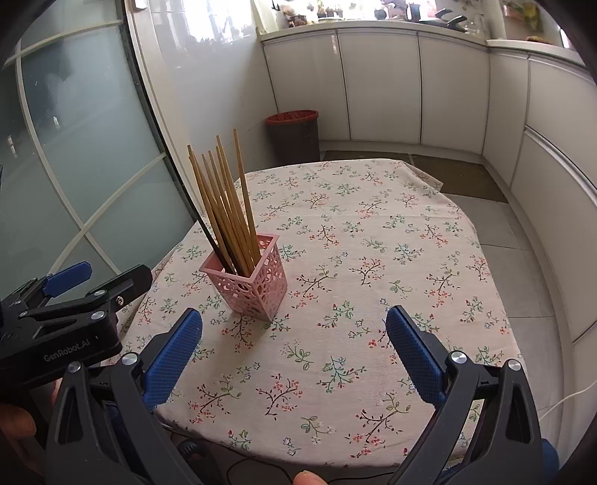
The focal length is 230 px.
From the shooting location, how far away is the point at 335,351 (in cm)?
26.4

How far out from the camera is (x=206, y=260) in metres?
0.273

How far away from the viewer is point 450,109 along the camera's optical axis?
2.704 ft

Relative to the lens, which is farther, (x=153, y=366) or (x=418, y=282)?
(x=418, y=282)

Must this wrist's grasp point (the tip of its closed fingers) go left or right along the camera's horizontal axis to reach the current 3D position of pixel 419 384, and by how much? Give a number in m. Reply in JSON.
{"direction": "right", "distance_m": 0.049}

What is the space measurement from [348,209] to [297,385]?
0.344 metres

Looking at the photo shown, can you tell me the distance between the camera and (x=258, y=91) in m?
0.938

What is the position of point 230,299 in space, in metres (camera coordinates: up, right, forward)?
(-0.070, -0.087, 0.301)

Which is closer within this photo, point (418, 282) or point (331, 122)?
point (418, 282)

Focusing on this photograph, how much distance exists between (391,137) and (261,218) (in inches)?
39.95

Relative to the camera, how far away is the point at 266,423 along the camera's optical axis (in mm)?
209

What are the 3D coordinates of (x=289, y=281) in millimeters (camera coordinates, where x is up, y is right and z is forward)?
(-53, -7, 357)

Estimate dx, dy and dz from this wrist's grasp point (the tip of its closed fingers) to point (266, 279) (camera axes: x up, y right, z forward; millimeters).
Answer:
(-2, -35, 149)

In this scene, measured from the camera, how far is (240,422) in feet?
0.695

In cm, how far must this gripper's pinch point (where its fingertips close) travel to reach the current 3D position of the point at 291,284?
22.3

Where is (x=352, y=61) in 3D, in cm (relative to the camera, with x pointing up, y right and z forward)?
(92.1, 28.7, 83.6)

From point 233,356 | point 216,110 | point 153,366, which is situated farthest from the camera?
point 216,110

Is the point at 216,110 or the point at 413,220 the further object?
the point at 216,110

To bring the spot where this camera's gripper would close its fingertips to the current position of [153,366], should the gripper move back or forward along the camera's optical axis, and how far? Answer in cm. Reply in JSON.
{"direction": "back", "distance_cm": 6.5}

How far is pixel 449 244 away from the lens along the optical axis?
1.118ft

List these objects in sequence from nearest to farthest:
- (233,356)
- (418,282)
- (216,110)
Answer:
(233,356)
(418,282)
(216,110)

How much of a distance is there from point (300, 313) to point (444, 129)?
124.3 centimetres

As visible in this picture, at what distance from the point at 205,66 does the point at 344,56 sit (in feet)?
2.254

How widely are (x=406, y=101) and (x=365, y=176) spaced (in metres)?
0.797

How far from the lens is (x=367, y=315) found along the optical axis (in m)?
0.289

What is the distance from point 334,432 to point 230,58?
1.152m

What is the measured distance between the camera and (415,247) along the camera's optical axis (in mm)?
352
